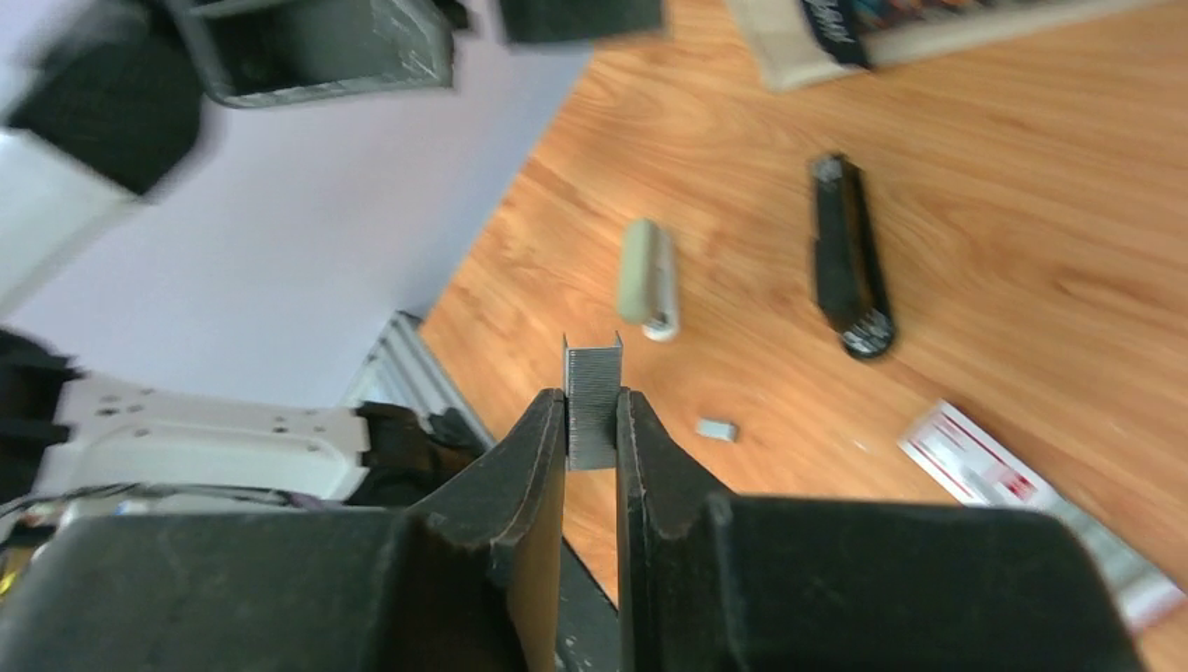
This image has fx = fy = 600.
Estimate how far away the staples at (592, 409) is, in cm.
14.3
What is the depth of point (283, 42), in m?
0.157
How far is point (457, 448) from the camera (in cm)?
60.6
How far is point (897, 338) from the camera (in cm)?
39.5
